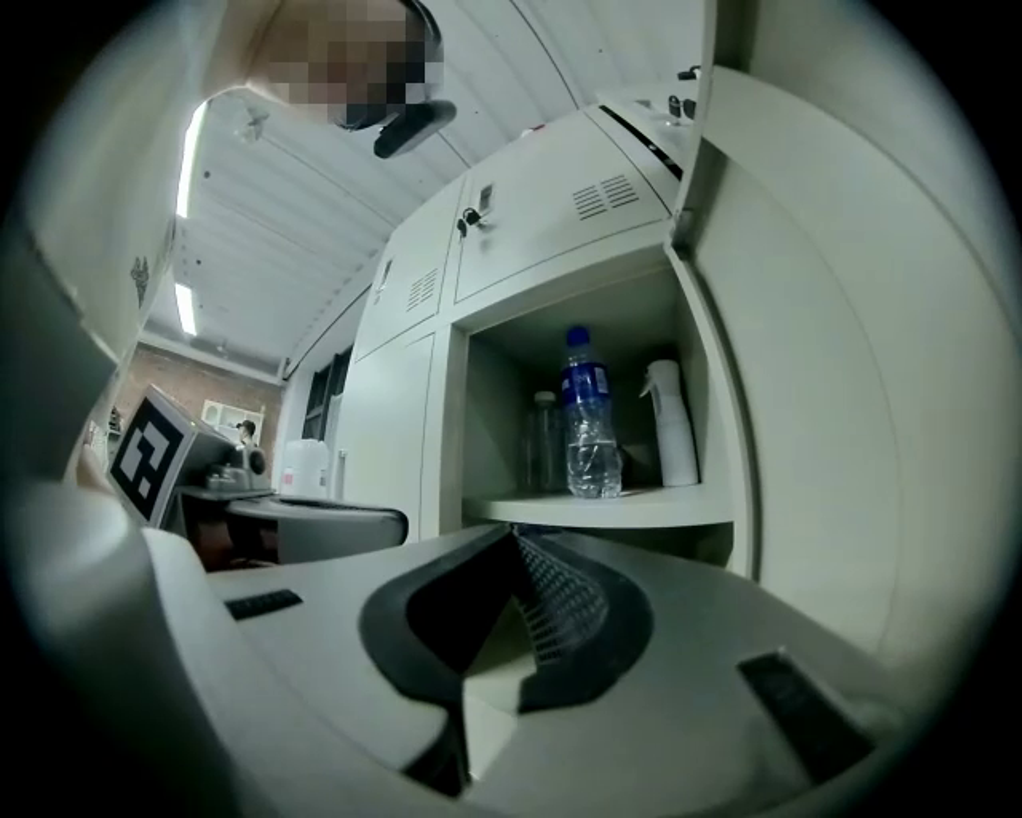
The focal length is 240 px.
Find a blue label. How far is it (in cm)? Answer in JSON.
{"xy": [586, 384], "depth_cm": 28.7}
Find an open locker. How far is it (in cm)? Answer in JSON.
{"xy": [615, 508], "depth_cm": 19.0}
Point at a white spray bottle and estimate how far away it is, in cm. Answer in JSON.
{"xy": [671, 424], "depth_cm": 32.2}
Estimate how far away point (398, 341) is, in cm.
34.2
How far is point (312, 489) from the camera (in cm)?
103.9
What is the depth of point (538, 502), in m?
0.247
